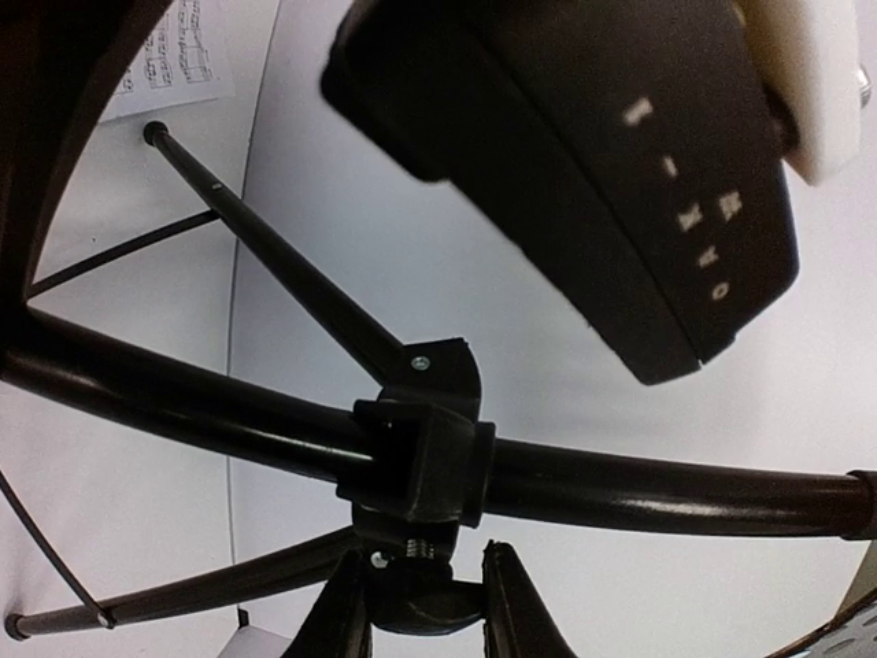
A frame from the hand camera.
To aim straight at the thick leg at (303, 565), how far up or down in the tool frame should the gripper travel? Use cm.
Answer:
down 2.5
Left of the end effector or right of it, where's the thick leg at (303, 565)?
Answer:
left
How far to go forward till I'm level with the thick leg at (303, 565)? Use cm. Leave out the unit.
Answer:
1.7
